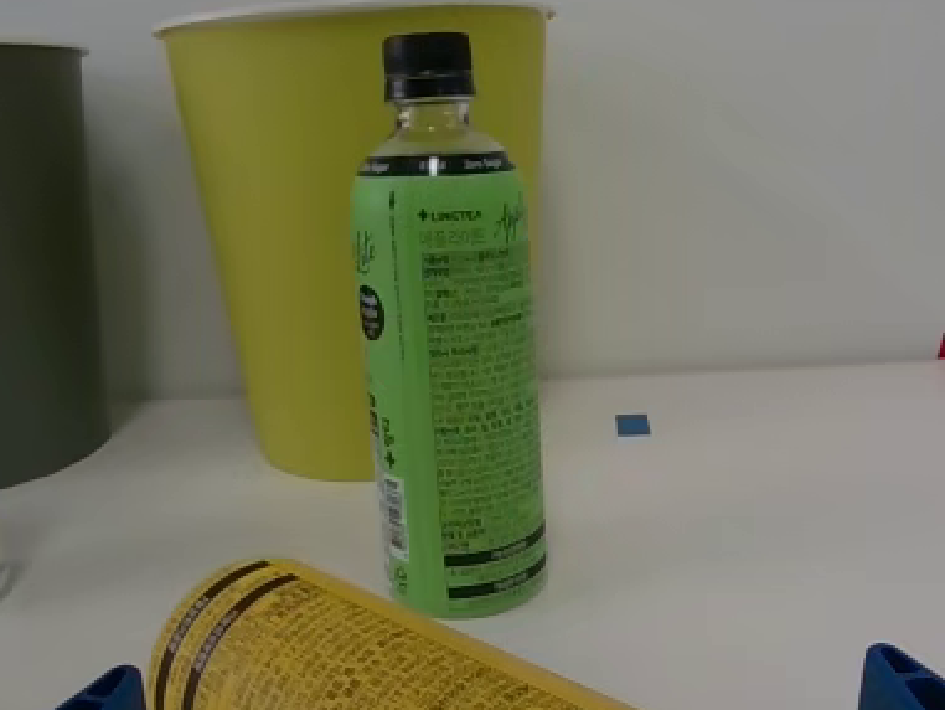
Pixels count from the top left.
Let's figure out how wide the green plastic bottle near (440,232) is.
2.3 in
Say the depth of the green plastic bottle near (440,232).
12.6 in
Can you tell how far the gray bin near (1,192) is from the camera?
19.4 in
